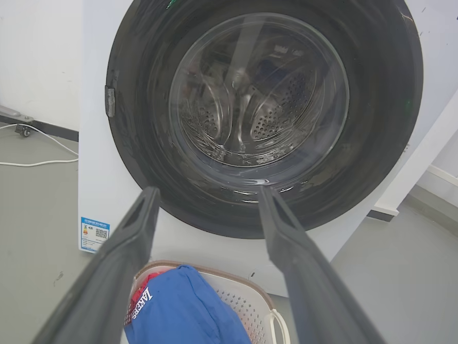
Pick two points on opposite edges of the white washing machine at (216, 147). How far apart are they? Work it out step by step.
Physical size: about 62.8 cm
Edges: (79, 147), (414, 147)
Apparent size = 414 - 79 = 335 px
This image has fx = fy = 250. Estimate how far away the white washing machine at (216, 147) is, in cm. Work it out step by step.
Depth = focal length * physical size / apparent size = 250 * 62.8 / 335 = 46.9 cm
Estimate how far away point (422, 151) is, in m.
1.096
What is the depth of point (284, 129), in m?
0.492
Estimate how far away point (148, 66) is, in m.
0.393
